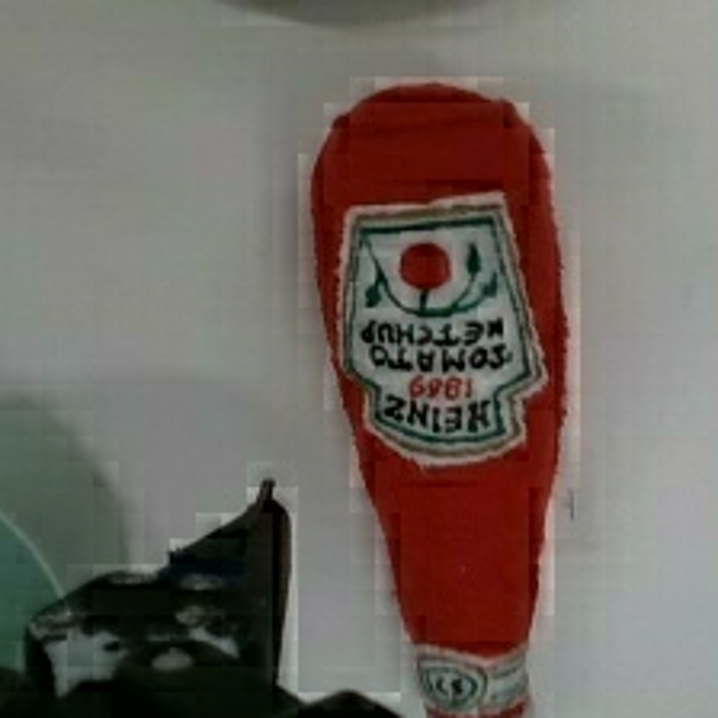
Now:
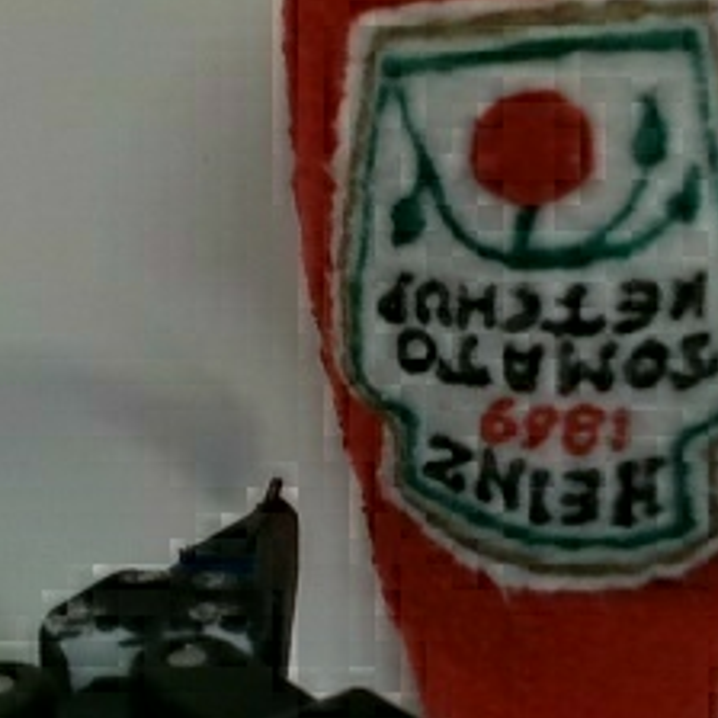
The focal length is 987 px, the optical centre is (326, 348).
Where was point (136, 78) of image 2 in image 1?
[216, 191]
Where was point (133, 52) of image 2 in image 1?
[214, 178]
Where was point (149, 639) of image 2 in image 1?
on the gripper
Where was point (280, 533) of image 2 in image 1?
on the gripper
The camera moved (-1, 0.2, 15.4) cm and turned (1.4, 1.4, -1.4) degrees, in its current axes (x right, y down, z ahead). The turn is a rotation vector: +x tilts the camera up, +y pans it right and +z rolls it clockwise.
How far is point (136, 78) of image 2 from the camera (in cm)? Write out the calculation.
Match in image 1: (216, 191)
Lens distortion: small
Without the rotation = (216, 191) rotated by (-1.4, -1.4, 1.4) degrees = (196, 212)
Shift in y = 212 − 78 = 134 px
Pixels from centre = 212 − 348 = -136 px
Depth = (focal length × move down − pixels from centre × move ahead) / shift = (987 × 0.2 − (-136) × 15.4) / 134 = (197.4 − (-2094.4)) / 134 = 2291.8 / 134 = 17.1 cm
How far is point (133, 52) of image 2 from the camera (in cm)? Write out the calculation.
Match in image 1: (214, 178)
Lens distortion: small
Without the rotation = (214, 178) rotated by (-1.4, -1.4, 1.4) degrees = (194, 199)
Shift in y = 199 − 52 = 147 px
Pixels from centre = 199 − 348 = -149 px
Depth = (focal length × move down − pixels from centre × move ahead) / shift = (987 × 0.2 − (-149) × 15.4) / 147 = (197.4 − (-2294.6)) / 147 = 2492 / 147 = 17.0 cm
